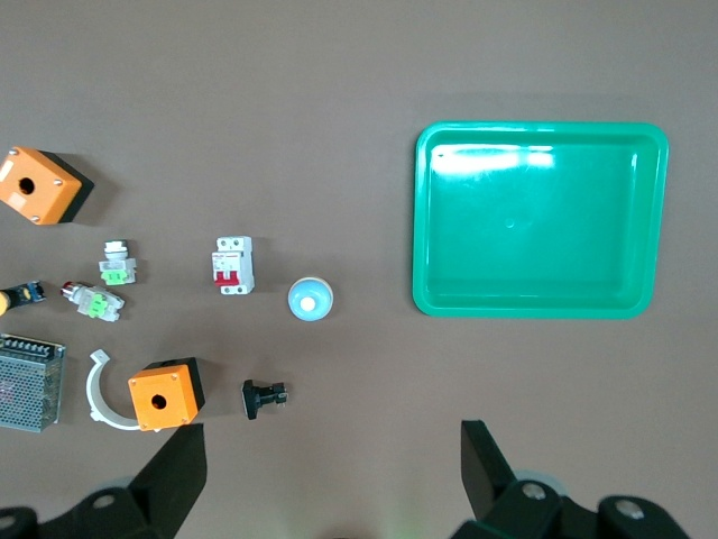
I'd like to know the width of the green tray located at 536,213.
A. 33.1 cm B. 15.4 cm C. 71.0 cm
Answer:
A. 33.1 cm
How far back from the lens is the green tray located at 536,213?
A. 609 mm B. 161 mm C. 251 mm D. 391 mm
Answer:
A. 609 mm
